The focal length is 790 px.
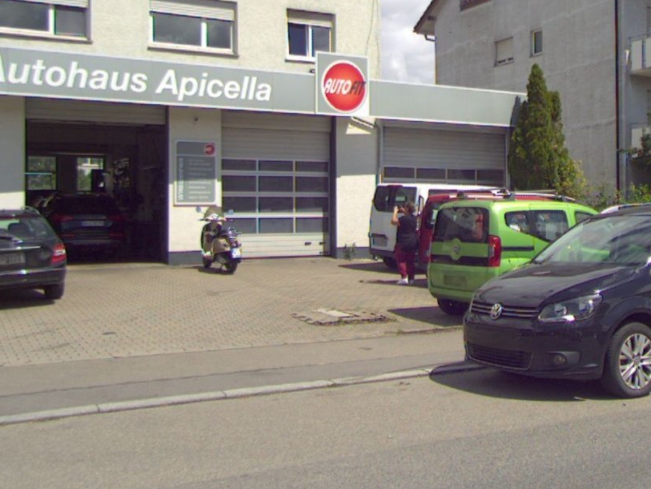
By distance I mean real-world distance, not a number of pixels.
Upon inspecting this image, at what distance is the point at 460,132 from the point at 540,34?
8.79 meters

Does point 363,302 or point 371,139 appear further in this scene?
point 371,139

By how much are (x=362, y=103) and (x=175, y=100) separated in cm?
453

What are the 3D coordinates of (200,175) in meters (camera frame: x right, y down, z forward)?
(-2.89, -1.56, 18.87)

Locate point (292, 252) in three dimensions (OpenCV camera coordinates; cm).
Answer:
(-80, 17, 2028)

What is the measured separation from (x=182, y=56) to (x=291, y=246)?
5215 millimetres

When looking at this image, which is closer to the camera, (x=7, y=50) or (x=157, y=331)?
(x=157, y=331)

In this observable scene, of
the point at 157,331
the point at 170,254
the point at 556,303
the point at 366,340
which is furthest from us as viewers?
the point at 170,254

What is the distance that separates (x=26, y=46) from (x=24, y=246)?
573 centimetres

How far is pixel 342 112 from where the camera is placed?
20.3 m

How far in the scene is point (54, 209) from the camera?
19433 millimetres

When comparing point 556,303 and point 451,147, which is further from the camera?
point 451,147

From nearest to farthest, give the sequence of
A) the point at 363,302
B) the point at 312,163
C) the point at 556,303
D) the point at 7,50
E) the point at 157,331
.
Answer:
the point at 556,303 → the point at 157,331 → the point at 363,302 → the point at 7,50 → the point at 312,163

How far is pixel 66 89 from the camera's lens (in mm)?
16785

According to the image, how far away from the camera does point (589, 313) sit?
6.37 metres

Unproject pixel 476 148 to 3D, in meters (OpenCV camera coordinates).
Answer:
(4.37, -2.65, 22.38)

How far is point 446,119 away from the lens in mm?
21847

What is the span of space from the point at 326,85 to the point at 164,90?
3934 mm

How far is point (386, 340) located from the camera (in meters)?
9.18

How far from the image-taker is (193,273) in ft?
52.3

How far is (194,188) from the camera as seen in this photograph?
18.9 m

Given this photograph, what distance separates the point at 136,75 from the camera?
17334 mm

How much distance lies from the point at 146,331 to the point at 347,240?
10.9 metres
